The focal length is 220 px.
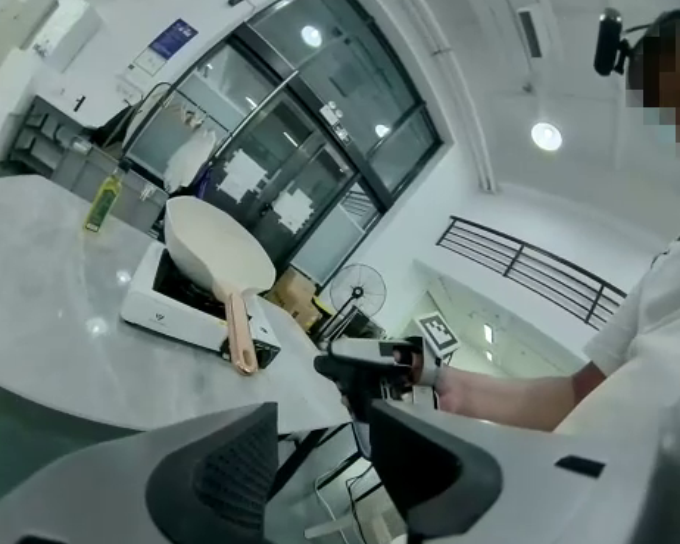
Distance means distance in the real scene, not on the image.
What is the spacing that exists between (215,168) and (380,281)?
2.572 meters

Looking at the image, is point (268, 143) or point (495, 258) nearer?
point (268, 143)

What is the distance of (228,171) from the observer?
2471mm

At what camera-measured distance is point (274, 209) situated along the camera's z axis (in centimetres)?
296.6

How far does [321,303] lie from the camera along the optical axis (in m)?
3.497

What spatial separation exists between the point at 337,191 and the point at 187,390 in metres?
3.393

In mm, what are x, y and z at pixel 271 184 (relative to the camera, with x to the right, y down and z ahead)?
(-892, -1179, 2814)

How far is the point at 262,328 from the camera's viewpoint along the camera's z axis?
500 millimetres

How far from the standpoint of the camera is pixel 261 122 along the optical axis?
244.1 centimetres

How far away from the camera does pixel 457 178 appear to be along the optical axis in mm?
4064

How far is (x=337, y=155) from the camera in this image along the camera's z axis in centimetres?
310.8

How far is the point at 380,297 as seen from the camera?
3053 millimetres

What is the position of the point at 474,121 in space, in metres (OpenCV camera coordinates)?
(2.298, -2.627, 3.193)

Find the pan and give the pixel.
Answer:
[214, 247]

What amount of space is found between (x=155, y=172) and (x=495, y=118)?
4874mm

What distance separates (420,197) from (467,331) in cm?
335.4

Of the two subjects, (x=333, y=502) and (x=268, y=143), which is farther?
(x=268, y=143)

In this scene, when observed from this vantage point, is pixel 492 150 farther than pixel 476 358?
No
